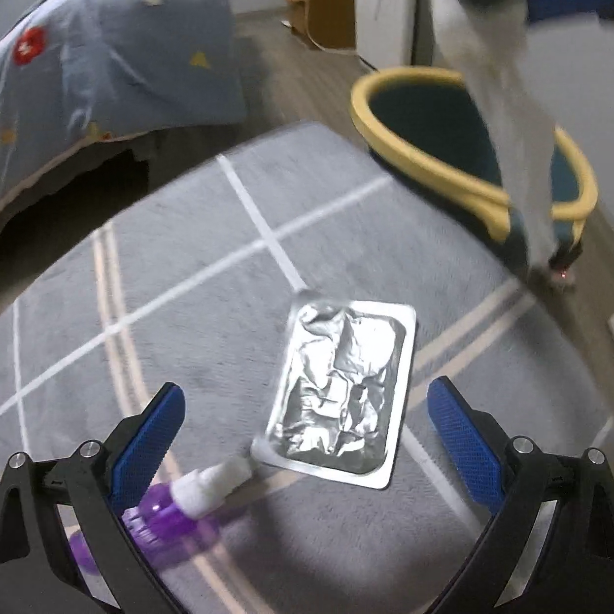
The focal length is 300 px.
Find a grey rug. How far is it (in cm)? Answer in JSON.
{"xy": [182, 288], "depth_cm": 18.7}
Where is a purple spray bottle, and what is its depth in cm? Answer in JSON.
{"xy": [168, 526], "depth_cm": 9.9}
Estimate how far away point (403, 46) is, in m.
0.56
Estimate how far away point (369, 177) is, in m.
0.22
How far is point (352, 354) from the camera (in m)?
0.15
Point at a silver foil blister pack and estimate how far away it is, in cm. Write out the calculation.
Location: (338, 408)
Endpoints: (280, 374), (405, 400)
Span in pixels = sqrt((405 - 280)^2 + (400 - 374)^2) = 128 px
True span ≈ 6.5 cm
Distance = focal length * true span / span in pixels = 300 * 6.5 / 128 = 15.2 cm
